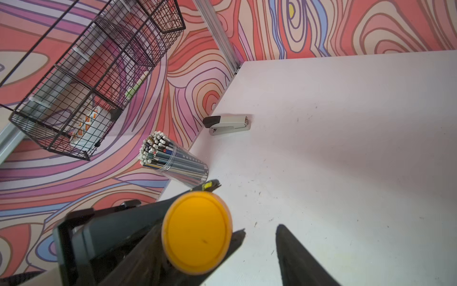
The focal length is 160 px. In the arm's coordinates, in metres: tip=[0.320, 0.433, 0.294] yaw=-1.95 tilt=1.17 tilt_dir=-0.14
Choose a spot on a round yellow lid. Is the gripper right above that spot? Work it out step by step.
Round yellow lid: pixel (196, 231)
Where the gripper would land: (221, 234)
Error right in the image ≈ 0.001 m
Error up in the image ≈ -0.004 m
Image right, in the arm's axes = (cos(yaw), sin(yaw)) = (cos(-1.95), sin(-1.95)) = (-0.370, -0.929)
Image up, in the arm's axes = (-sin(yaw), cos(yaw)) = (0.929, -0.370)
Move = error right × image right + error up × image up = 0.001 × (-0.370, -0.929) + (-0.004) × (0.929, -0.370) = (-0.004, 0.001) m
Goal = tip + move = (0.320, 0.433) + (-0.004, 0.001) = (0.316, 0.434) m
Distance to move = √((-0.004)² + 0.001²) = 0.004 m
Lined up (within 0.02 m)? 0.004 < 0.02, so yes
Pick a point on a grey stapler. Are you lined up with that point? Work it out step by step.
Grey stapler: pixel (228, 124)
Where the gripper would land: (221, 234)
Error right in the image ≈ -0.107 m (as if seen from straight overhead; perspective puts the point's pixel right of the landing spot)
Error up in the image ≈ 0.318 m
Image right, in the arm's axes = (cos(yaw), sin(yaw)) = (cos(-1.95), sin(-1.95)) = (-0.370, -0.929)
Image up, in the arm's axes = (-sin(yaw), cos(yaw)) = (0.929, -0.370)
Move = error right × image right + error up × image up = -0.107 × (-0.370, -0.929) + 0.318 × (0.929, -0.370) = (0.335, -0.018) m
Goal = tip + move = (0.320, 0.433) + (0.335, -0.018) = (0.655, 0.415) m
Distance to move = √(0.335² + (-0.018)²) = 0.335 m
Lined up (within 0.02 m)? 0.335 ≥ 0.02, so no
